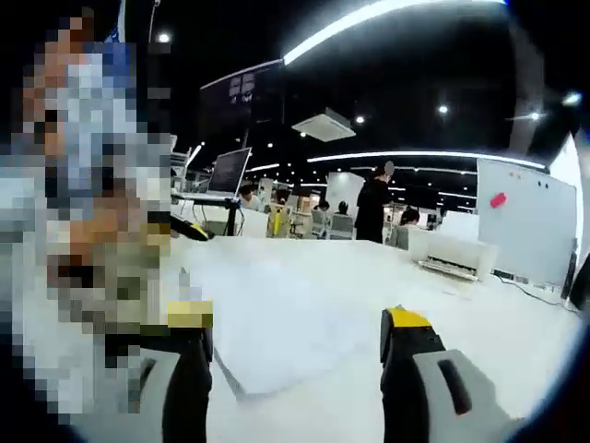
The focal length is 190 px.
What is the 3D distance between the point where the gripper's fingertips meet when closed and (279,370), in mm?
83

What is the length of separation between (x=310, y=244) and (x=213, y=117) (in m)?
0.859

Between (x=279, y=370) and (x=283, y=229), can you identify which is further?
(x=283, y=229)

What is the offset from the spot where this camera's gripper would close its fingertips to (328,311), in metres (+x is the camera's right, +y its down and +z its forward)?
(0.038, 0.078, 0.143)

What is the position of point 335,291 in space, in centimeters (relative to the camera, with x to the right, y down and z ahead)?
(7.6, 13.0, 35.4)

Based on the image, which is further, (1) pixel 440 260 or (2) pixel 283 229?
(2) pixel 283 229

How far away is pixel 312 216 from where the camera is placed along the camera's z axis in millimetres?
3986

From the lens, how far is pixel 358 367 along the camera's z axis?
149 millimetres

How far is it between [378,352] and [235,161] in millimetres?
922

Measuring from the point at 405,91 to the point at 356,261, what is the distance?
2.914 meters

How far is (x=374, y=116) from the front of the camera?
117.28 inches

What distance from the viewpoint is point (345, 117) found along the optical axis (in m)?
3.244

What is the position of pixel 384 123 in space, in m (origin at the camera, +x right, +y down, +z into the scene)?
(1.717, -1.946, 3.093)

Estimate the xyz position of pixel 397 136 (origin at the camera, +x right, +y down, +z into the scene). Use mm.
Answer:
(2165, -1868, 3406)

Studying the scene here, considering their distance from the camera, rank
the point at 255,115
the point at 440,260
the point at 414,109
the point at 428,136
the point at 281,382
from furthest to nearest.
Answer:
the point at 428,136, the point at 414,109, the point at 255,115, the point at 440,260, the point at 281,382

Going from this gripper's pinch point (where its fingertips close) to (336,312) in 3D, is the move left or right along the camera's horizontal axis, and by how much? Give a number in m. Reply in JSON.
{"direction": "right", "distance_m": 0.050}

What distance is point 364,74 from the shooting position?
1972 mm

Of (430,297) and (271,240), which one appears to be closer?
(430,297)

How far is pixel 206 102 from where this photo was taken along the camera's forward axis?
88.7 centimetres

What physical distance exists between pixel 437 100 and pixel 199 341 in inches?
135.32

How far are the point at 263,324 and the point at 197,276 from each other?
0.170 metres

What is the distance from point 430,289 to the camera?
1.297 feet

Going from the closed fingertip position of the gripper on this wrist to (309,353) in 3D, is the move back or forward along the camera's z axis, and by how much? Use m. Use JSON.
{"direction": "forward", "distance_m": 0.042}

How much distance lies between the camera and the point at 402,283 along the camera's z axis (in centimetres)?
43.2

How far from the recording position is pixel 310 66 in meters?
2.037

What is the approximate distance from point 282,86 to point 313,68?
208.0 cm

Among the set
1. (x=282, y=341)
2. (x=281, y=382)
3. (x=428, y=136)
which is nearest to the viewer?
(x=281, y=382)
